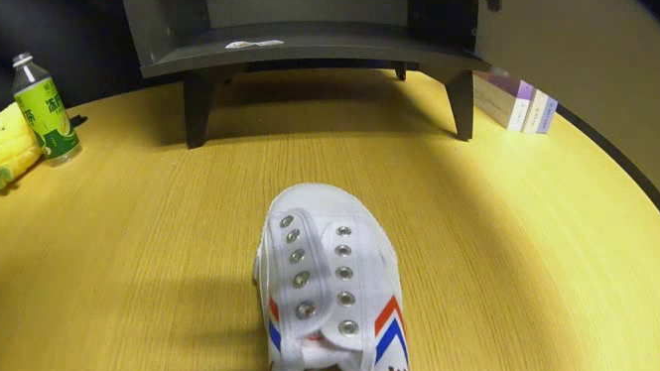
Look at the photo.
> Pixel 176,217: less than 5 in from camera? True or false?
false
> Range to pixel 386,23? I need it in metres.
Close to 0.51 m.
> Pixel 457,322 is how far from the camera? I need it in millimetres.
194 mm from the camera.
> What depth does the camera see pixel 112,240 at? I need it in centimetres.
Somewhere near 24 cm.
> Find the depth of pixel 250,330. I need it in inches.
The depth is 7 in.
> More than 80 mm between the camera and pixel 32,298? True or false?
true
